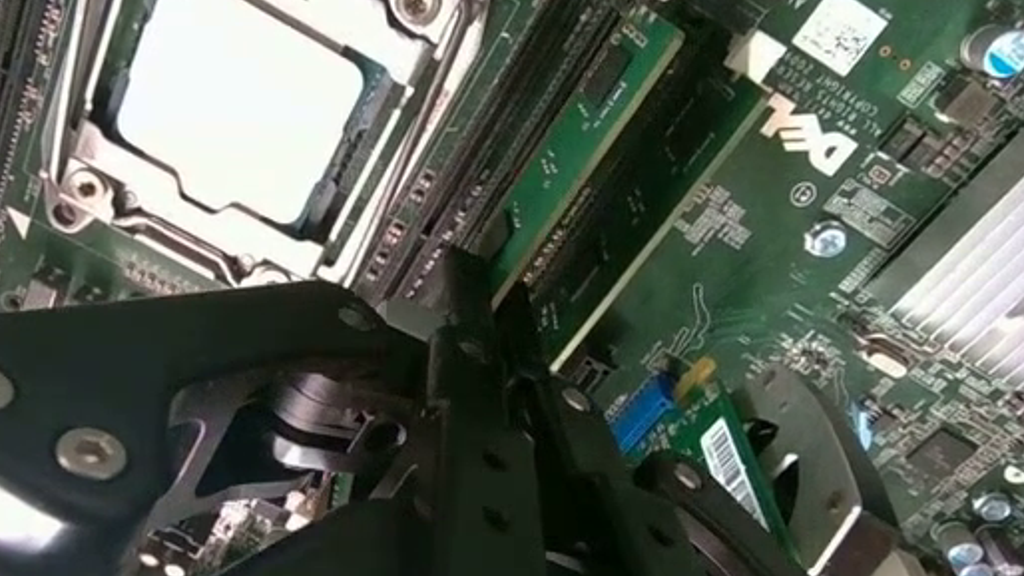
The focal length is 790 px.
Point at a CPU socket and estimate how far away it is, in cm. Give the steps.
Pixel: (250, 78)
Endpoints: (75, 32), (437, 126)
Apparent span = √((437 - 75)² + (126 - 32)²) = 374 px
True span ≈ 7.7 cm
Depth = focal length × true span / apparent span = 790 × 7.7 / 374 = 16.3 cm
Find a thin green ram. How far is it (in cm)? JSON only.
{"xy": [590, 114], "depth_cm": 15.0}
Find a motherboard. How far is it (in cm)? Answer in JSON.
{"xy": [815, 208], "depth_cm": 16.5}
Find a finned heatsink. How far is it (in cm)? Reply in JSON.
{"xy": [985, 276], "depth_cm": 15.4}
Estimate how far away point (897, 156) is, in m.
0.157
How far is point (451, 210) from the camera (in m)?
0.172
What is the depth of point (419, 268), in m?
0.181
